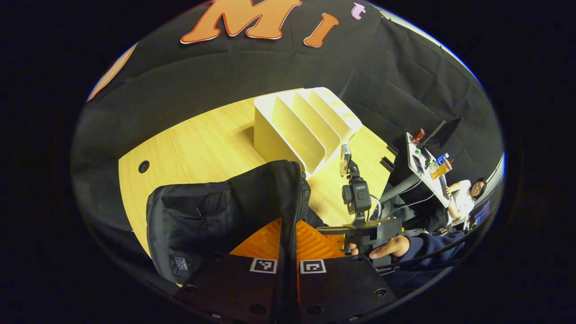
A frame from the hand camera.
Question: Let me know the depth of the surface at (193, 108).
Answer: Estimated at 461 mm.

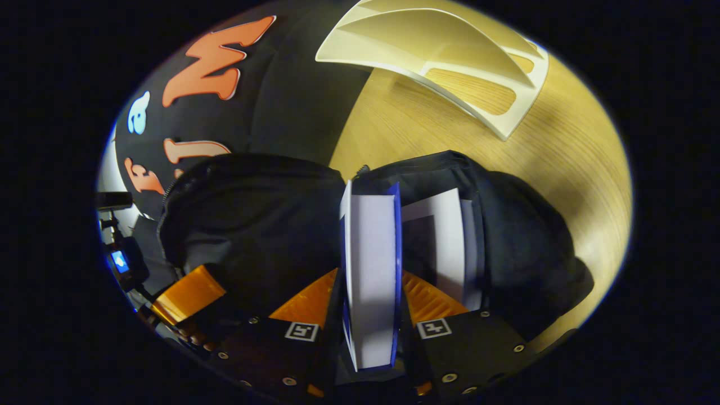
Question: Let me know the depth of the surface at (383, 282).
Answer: Estimated at 104 mm.

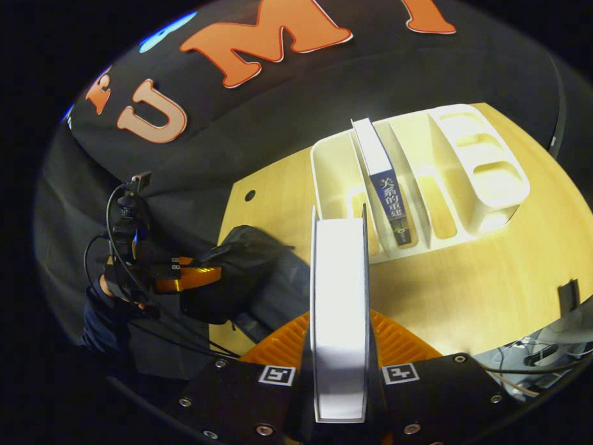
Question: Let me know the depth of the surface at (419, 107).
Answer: Estimated at 469 mm.

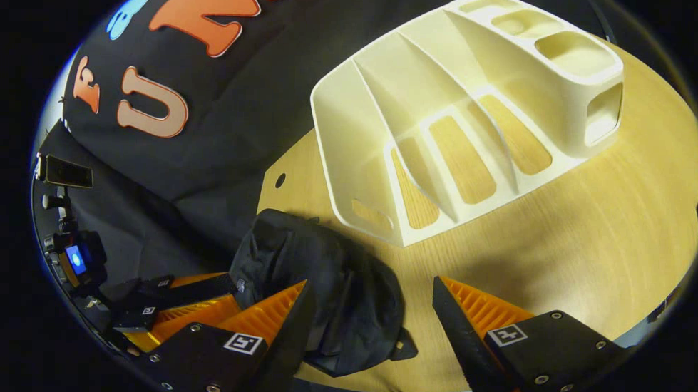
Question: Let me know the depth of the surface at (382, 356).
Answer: Estimated at 213 mm.

